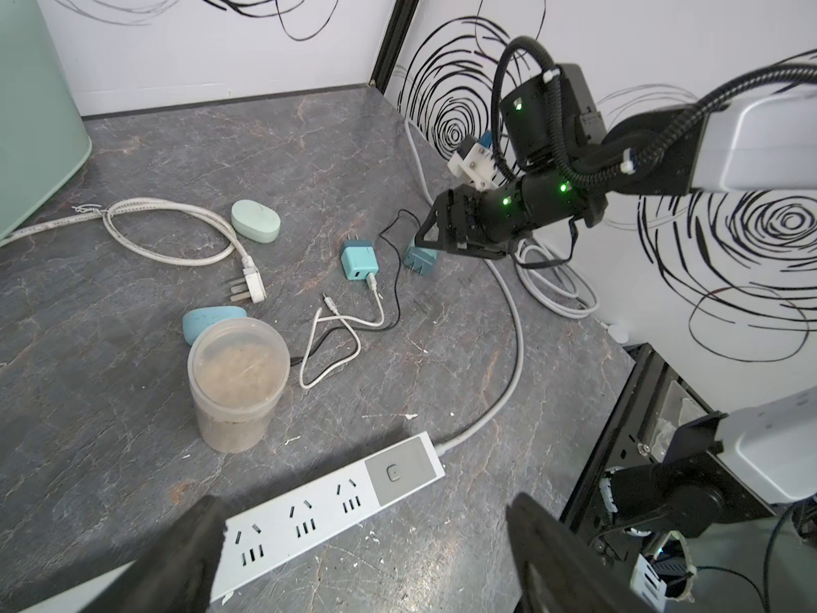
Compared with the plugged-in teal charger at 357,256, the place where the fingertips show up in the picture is lower.
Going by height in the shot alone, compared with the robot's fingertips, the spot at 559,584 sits lower.
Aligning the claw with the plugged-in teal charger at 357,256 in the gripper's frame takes 0.008 m left and 0.056 m down.
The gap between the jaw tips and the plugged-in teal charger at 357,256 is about 0.368 m.
